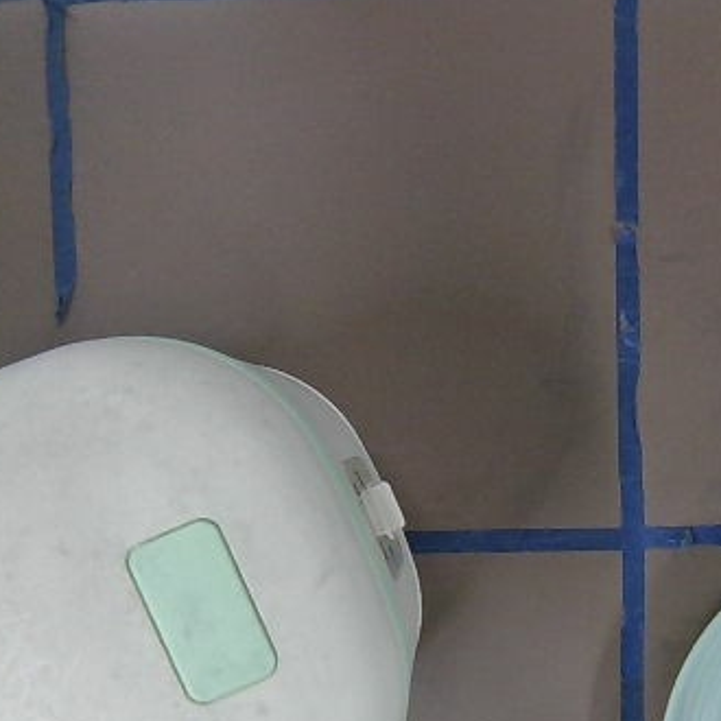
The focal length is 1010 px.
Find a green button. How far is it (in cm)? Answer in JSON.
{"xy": [202, 608], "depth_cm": 26.2}
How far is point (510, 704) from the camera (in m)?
0.45
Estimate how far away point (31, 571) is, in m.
0.26
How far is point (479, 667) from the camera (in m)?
0.45
